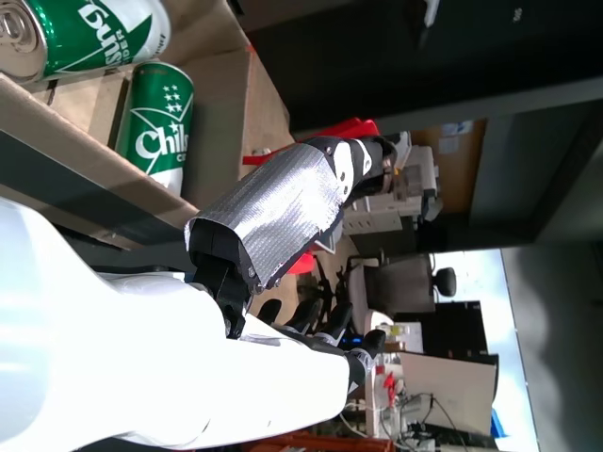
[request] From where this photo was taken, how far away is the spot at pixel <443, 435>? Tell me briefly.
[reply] Depth: 1.62 m.
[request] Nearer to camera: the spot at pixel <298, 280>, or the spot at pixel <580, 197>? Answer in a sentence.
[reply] The spot at pixel <298, 280> is closer.
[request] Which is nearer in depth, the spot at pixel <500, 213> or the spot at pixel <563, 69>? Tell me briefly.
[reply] The spot at pixel <563, 69>, I think.
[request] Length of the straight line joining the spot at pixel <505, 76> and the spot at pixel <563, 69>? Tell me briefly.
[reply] About 0.34 m.
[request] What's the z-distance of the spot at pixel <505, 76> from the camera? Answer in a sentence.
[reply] The camera is 2.53 m from the spot at pixel <505, 76>.
